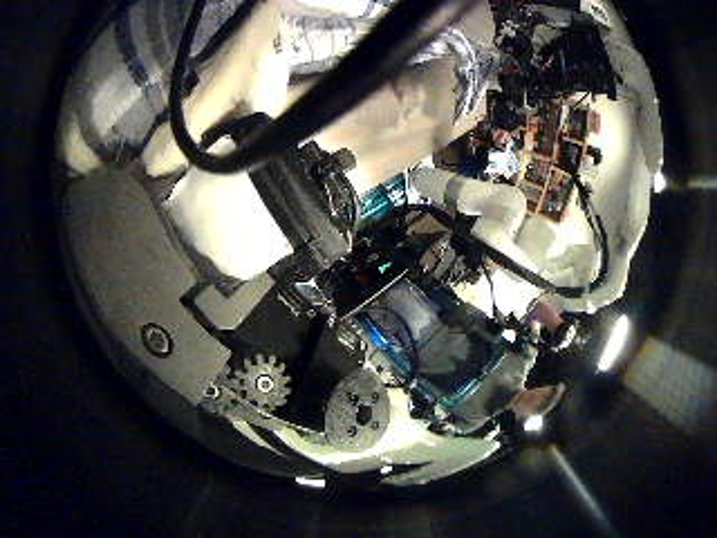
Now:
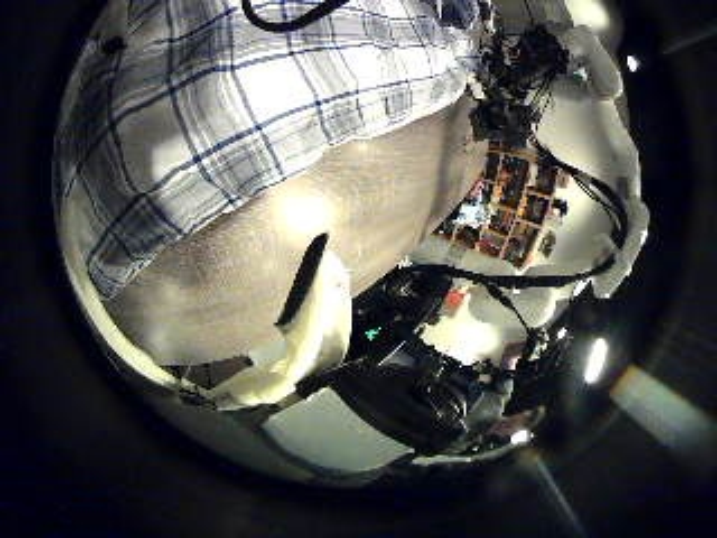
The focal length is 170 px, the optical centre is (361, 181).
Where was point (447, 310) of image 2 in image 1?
[486, 268]
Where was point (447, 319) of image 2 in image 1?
[486, 277]
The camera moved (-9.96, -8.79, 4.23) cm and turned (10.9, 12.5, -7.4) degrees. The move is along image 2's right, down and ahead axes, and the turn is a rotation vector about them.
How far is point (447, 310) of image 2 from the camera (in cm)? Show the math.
Same point in image 1: (486, 268)
Lens distortion: too large to triangulate
Depth ~ 247.6 cm
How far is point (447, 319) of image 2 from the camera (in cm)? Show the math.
Same point in image 1: (486, 277)
Lens distortion: too large to triangulate
Depth ~ 240.9 cm
